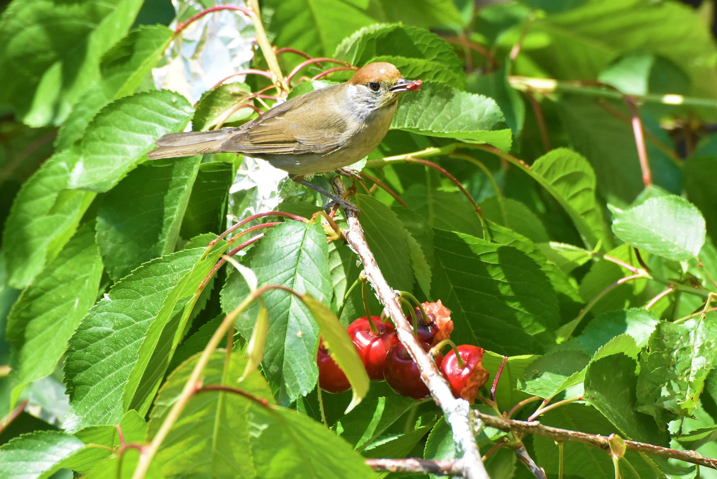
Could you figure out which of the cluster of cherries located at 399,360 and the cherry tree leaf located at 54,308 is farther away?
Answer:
the cherry tree leaf
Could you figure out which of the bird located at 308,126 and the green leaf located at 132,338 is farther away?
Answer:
the bird
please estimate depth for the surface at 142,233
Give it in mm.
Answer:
about 406 millimeters
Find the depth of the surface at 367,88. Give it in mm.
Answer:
about 438 millimeters
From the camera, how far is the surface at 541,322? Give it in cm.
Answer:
about 37.6 centimeters
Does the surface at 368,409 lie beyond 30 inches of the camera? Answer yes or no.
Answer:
no
